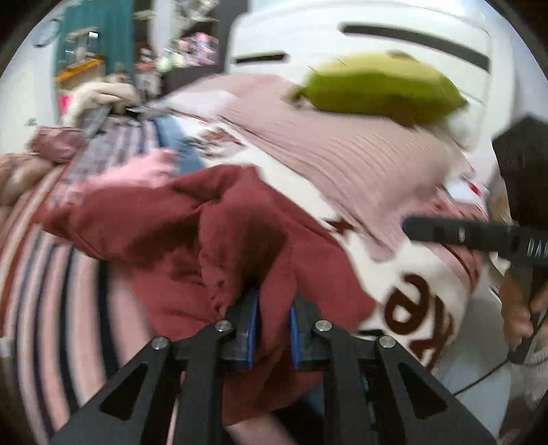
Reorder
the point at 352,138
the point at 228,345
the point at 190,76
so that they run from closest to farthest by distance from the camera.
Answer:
the point at 228,345
the point at 352,138
the point at 190,76

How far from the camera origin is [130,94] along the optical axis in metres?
1.157

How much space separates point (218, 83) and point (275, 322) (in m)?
1.076

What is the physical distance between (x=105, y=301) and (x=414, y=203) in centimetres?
42.2

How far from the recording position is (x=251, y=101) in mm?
538

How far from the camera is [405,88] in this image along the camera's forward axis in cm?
26.2

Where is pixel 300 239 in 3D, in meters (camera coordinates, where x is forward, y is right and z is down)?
(0.216, 0.029, 0.008)

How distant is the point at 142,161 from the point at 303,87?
389mm

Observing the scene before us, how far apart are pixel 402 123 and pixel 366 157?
0.157 metres

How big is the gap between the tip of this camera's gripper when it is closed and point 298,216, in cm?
10.9

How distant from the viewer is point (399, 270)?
20.4cm

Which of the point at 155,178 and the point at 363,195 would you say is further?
the point at 155,178

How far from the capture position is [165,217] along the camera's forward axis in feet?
0.465

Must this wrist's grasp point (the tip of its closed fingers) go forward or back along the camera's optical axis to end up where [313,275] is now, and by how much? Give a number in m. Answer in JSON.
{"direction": "forward", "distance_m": 0.057}

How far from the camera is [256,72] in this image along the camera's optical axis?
0.904 m

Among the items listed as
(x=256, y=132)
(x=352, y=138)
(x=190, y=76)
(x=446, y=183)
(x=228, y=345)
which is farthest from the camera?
(x=190, y=76)

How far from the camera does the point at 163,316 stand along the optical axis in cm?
14.7

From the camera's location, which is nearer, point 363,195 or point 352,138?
point 363,195

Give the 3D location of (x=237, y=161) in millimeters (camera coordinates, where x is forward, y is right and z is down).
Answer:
(402, -71, -142)

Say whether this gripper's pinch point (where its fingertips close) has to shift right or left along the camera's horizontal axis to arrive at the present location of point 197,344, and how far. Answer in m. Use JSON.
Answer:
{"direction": "left", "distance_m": 0.027}

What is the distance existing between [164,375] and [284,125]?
0.438 m

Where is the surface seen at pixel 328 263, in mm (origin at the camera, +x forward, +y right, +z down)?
(198, 54, 31)

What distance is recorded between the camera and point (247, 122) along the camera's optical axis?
498 mm

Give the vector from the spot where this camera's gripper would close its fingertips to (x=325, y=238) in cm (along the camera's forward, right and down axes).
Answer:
(8.5, 5.5, -2.7)

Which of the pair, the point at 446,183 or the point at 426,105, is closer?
the point at 426,105

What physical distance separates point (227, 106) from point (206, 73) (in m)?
0.825

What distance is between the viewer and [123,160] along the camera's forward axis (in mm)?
464
